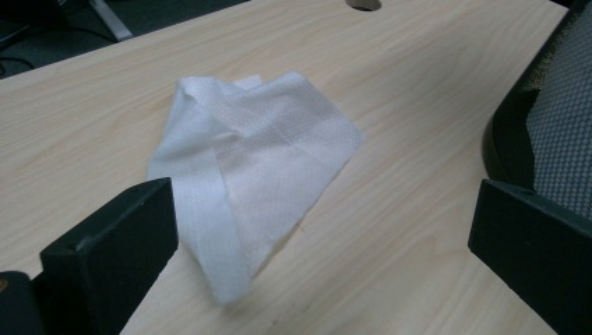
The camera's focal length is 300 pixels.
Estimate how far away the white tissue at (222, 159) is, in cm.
23.1
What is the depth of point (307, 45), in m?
0.34
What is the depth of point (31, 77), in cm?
27.7
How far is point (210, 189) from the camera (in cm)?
21.2
